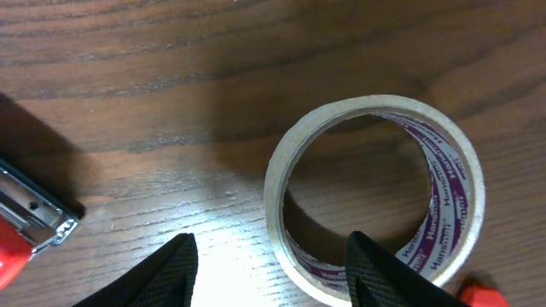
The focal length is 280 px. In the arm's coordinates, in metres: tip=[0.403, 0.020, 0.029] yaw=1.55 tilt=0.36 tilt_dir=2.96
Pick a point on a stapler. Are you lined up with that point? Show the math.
Stapler: pixel (38, 222)
Where the gripper would land: (267, 237)
Offset right in the picture ~ -0.100 m
Offset up in the picture ~ 0.001 m
Picture right, in the arm's axes = (cos(yaw), sin(yaw)) = (cos(1.55), sin(1.55)) = (0.021, 1.000)
Picture up, in the arm's axes = (-sin(yaw), cos(yaw)) = (-1.000, 0.021)
Move = offset right * picture right + offset up * picture up = -0.100 * (0.021, 1.000) + 0.001 * (-1.000, 0.021) = (-0.003, -0.100) m
Target = tip + move = (0.403, 0.020) + (-0.003, -0.100) = (0.400, -0.080) m
Distance to move = sqrt((-0.003)**2 + (-0.100)**2) = 0.100 m
Lined up (within 0.02 m)? 0.100 >= 0.02, so no
